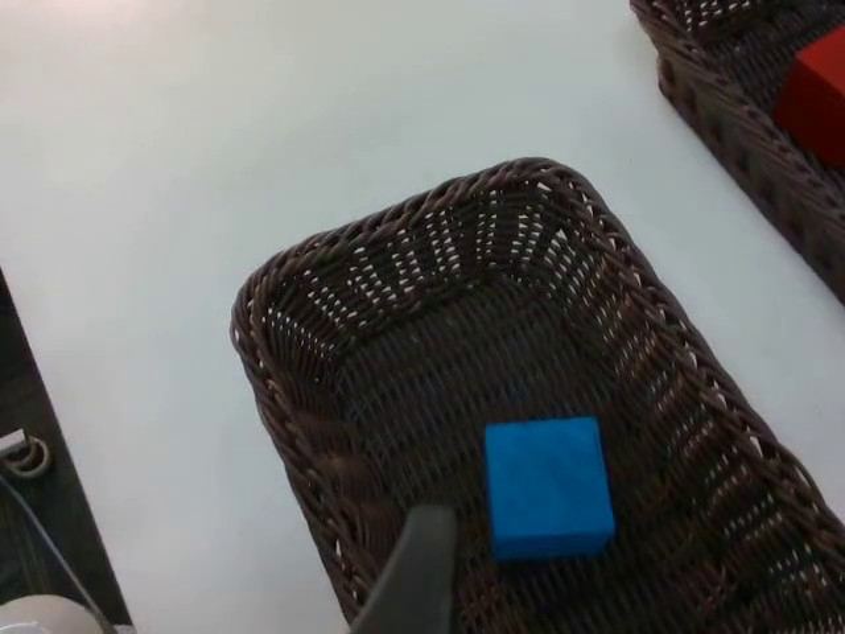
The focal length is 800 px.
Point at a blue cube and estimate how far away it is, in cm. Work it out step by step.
Pixel: (547, 478)
Edge pixels: (544, 420), (555, 557)
Apparent size = sqrt((555 - 544)^2 + (557 - 420)^2) = 137 px
Real size: about 6.3 cm
Distance = focal length * real size / apparent size = 800 * 6.3 / 137 = 36.8 cm
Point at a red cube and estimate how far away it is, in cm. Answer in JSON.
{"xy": [811, 106], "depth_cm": 44.1}
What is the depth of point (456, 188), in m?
0.406
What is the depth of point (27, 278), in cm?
46.6
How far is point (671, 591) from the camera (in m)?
0.362
